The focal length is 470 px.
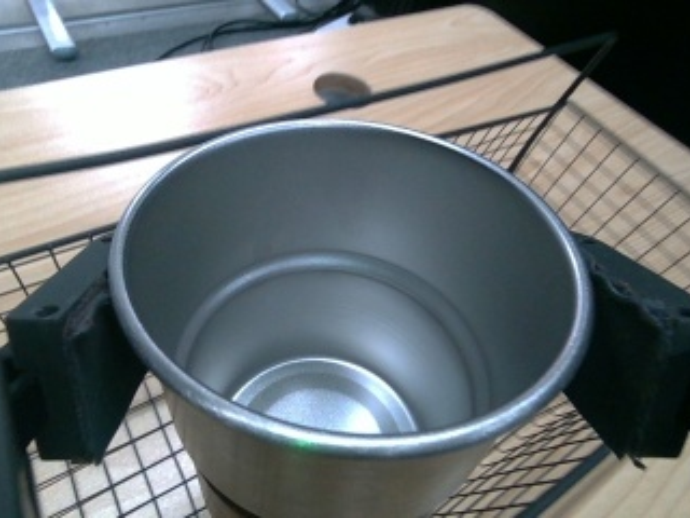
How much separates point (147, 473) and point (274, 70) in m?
0.312

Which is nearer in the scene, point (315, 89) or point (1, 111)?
point (1, 111)

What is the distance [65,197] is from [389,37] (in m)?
0.330

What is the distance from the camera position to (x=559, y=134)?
1.315 feet

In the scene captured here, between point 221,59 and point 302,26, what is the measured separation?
148.7 centimetres

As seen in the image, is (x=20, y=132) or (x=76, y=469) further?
(x=20, y=132)

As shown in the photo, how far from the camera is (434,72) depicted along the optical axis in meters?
0.428

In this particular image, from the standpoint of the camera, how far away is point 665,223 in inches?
14.07

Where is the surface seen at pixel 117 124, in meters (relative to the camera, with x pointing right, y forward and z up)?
(-0.154, 0.306, 0.091)

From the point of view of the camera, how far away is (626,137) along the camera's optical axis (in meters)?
0.424

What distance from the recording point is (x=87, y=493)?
0.178 metres

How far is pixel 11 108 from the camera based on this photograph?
295 millimetres

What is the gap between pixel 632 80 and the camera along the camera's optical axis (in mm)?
894

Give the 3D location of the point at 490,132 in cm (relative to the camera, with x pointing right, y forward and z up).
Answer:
(11.6, 38.4, 10.1)

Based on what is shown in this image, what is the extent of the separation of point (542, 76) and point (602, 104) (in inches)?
2.38

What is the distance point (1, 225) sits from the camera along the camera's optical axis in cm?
24.3

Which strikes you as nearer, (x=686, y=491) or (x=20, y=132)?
(x=686, y=491)
